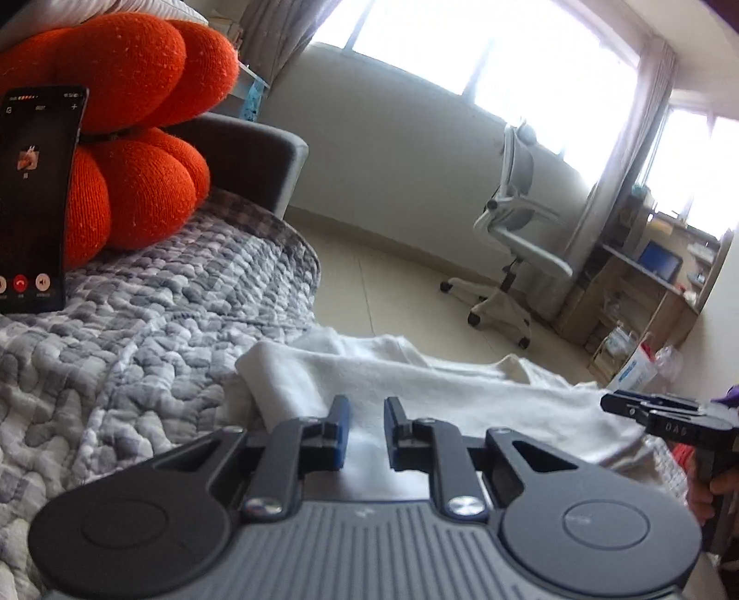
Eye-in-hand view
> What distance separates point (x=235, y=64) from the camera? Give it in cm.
26.8
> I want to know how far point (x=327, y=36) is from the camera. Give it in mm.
1439
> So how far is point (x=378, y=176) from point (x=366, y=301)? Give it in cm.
90.4
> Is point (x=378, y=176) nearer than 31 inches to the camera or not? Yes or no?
No.
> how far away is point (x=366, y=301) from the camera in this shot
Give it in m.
1.391
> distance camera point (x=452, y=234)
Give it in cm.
207.9
